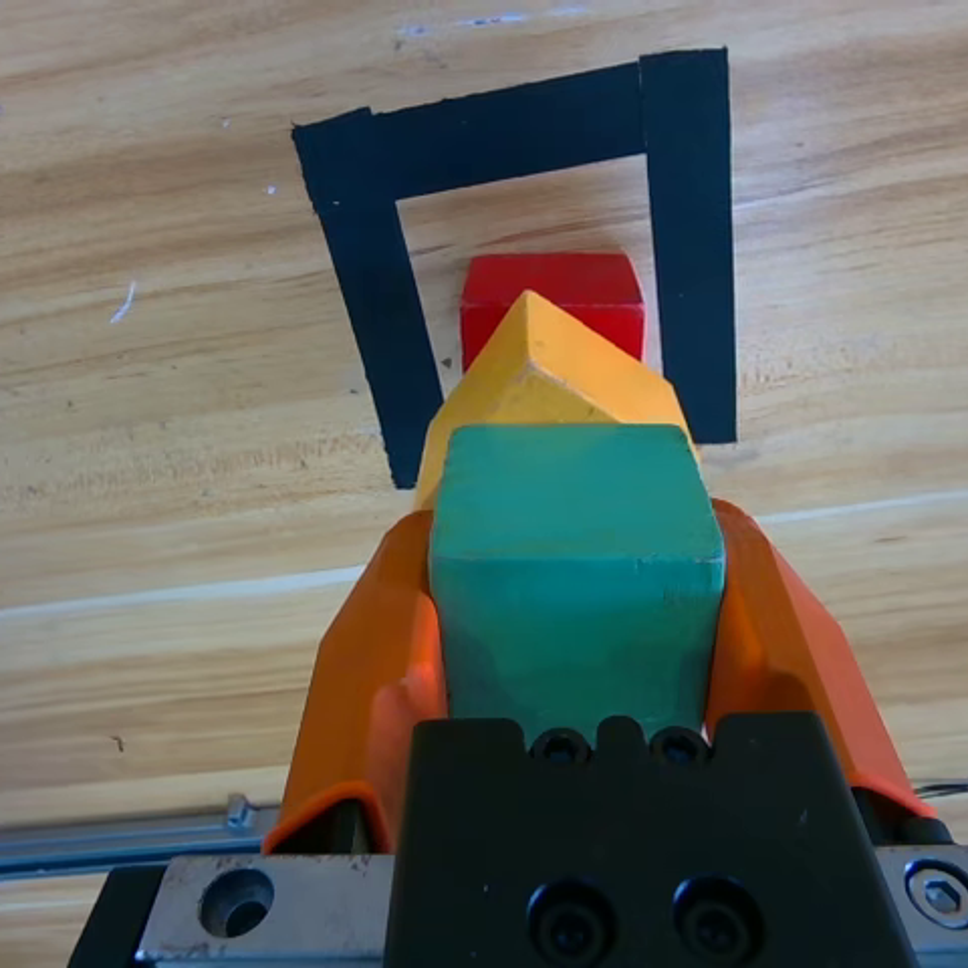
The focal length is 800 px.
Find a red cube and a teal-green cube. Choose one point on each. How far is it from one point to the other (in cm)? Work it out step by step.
Red cube: at (587, 283), depth ≈ 18.1 cm
Teal-green cube: at (579, 545), depth ≈ 11.0 cm
Gap across the image ≈ 5.5 cm
Depth gap = 18.1 - 11.0 = 7.1 cm
Straight-line distance = √(gap across the image² + depth gap²) = √(5.5² + 7.1²) = 9.0 cm
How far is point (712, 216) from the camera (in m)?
0.20
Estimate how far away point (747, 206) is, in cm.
19.5
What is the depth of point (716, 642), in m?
0.12
